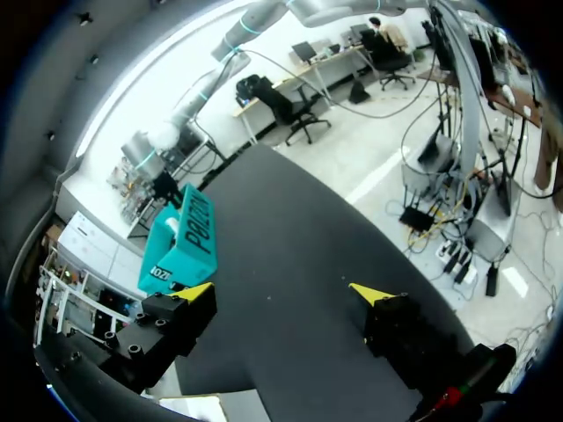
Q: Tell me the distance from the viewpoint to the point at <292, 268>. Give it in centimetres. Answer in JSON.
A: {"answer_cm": 39.9}
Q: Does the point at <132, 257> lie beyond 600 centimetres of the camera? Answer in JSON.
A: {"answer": false}
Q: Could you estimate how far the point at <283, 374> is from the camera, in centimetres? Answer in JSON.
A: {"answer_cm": 25.7}
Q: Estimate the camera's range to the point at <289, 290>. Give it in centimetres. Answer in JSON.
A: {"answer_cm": 36.9}
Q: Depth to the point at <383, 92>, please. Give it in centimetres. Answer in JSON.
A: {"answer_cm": 207.9}
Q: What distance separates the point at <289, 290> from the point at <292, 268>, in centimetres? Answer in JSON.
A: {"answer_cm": 5.1}
